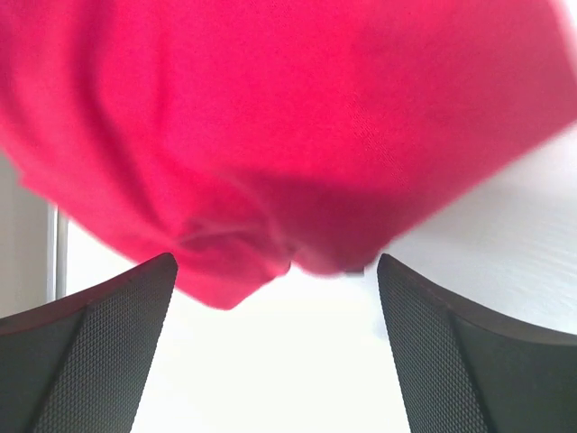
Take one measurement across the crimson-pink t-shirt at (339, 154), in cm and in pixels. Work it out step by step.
Physical size ≈ 23.5 cm
Opposite edges: (6, 154), (522, 154)
Size in pixels = 522 - 6 = 516 px
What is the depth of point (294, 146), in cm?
15.1
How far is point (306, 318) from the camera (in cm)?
21.2
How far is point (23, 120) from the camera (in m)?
0.159
